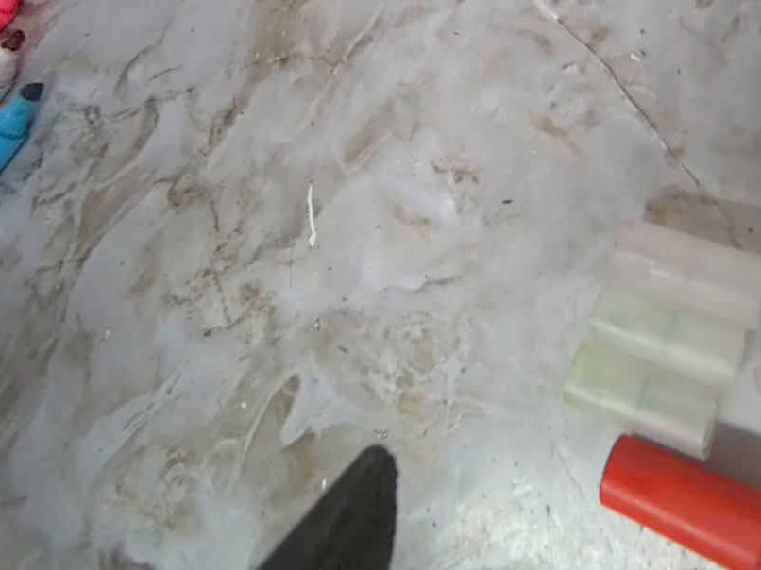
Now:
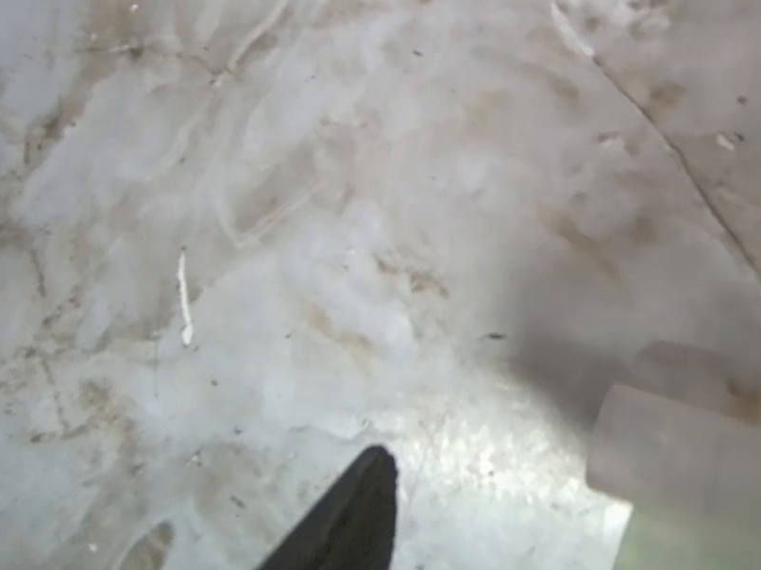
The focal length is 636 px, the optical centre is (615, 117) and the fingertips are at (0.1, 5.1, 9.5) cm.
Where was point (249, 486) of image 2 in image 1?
[351, 337]
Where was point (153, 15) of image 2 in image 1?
[295, 35]
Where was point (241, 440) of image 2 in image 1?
[346, 305]
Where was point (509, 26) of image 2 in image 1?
[509, 9]
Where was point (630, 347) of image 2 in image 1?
[587, 194]
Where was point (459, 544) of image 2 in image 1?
[487, 346]
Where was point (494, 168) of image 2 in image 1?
[503, 95]
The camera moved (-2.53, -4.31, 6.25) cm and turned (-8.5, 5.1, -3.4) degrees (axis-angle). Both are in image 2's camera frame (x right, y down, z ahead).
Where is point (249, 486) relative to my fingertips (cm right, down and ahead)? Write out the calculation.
Same point in image 1: (351, 337)
Lens distortion: small
With the camera's turn undone = (351, 337) rotated by (8.5, -5.1, 3.4) degrees = (283, 225)
Parallax in y = 225 - 486 = -261 px
Pixels from centre = 225 - 117 = 108 px
Depth = (focal length * move down - pixels from centre * move ahead) / parallax = (636 * (-4.31) - 108 * 6.25) / (-261) = (-2741.16 - 675) / (-261) = -3416.16 / (-261) = 13.1 cm
Right of the camera ≈ -7.6 cm
Down from the camera ≈ 7.1 cm
Offset = (right, down, depth) - fingertips = (-7.6, 7.1, 13.1) - (0.1, 5.1, 9.5) = (-7.7, 2.0, 3.6) cm
Between the fingers? no
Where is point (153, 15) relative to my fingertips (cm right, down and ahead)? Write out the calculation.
Same point in image 1: (295, 35)
Lens distortion: small
With the camera's turn undone = (295, 35) rotated by (8.5, -5.1, 3.4) degrees = (217, -93)
Parallax in y = -93 - 15 = -108 px
Pixels from centre = -93 - 117 = -210 px
Depth = (focal length * move down - pixels from centre * move ahead) / parallax = (636 * (-4.31) - (-210) * 6.25) / (-108) = (-2741.16 - (-1312.5)) / (-108) = -1428.66 / (-108) = 13.2 cm
Right of the camera = (x - centre x) * depth / focal length = (153 - 615) * 13.2 / 636 = -9.6 cm
Down from the camera = (y - centre y) * depth / focal length = (15 - 117) * 13.2 / 636 = -2.1 cm
Offset = (right, down, depth) - fingertips = (-9.6, -2.1, 13.2) - (0.1, 5.1, 9.5) = (-9.7, -7.2, 3.7) cm
Between the fingers? no
